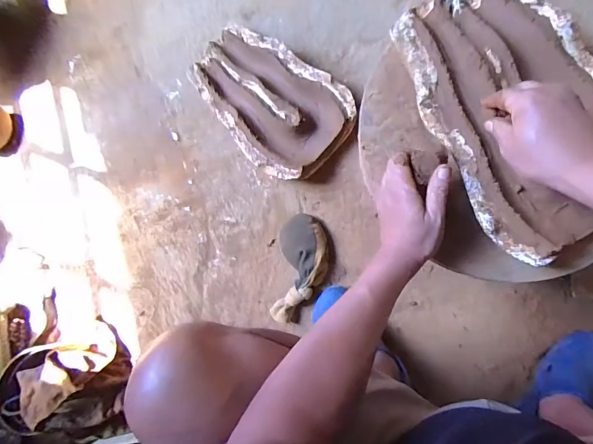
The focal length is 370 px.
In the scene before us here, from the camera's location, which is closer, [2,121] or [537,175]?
[537,175]

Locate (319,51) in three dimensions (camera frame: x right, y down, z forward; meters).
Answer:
(0.054, -0.375, 0.820)

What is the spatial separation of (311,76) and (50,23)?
666 millimetres

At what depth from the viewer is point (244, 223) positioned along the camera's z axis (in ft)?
2.702

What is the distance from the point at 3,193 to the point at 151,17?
20.46 inches

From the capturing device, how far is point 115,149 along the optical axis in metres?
0.881

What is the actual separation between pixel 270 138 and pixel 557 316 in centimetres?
69.0

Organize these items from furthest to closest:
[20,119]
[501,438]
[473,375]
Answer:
1. [20,119]
2. [473,375]
3. [501,438]

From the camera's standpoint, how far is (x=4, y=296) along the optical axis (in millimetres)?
873

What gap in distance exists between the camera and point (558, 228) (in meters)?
0.424

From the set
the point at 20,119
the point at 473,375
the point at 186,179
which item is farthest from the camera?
the point at 20,119

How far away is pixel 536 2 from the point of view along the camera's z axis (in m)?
0.429

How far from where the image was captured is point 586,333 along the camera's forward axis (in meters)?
0.666

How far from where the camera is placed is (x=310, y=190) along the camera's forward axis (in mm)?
809

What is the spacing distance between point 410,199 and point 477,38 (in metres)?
0.219

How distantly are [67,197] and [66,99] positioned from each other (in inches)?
8.86

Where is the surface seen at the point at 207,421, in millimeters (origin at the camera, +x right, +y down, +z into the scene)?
(-82, 187, 362)

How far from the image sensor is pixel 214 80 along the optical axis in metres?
0.808

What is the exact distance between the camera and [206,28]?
873 millimetres

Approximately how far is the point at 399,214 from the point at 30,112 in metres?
0.910

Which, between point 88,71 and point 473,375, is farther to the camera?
point 88,71

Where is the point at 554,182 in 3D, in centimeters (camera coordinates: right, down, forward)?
(24.0, -3.7, 32.5)

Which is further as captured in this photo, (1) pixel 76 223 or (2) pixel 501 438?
(1) pixel 76 223
